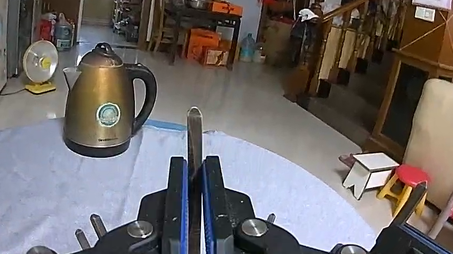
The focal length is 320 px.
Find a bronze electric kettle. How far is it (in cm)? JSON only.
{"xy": [100, 121], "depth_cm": 63.7}
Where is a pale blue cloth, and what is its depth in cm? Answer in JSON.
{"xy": [16, 190], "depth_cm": 48.5}
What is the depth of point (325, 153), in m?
2.191
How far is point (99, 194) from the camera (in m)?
0.535
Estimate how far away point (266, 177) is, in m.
0.673
